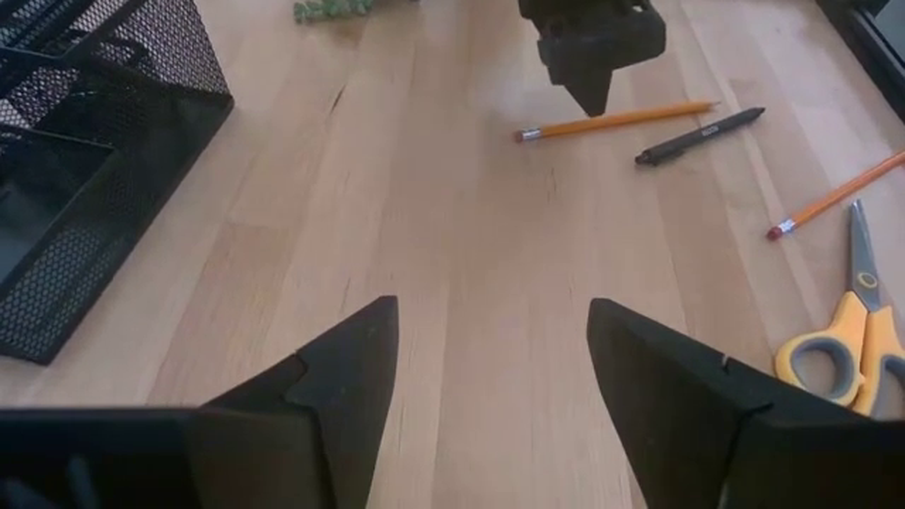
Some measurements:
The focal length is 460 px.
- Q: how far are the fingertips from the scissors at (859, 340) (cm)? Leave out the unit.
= 27.1
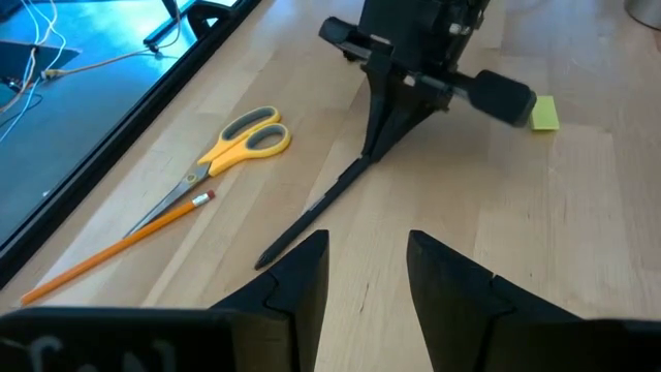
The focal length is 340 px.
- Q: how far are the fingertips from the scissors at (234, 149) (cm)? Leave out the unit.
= 26.3
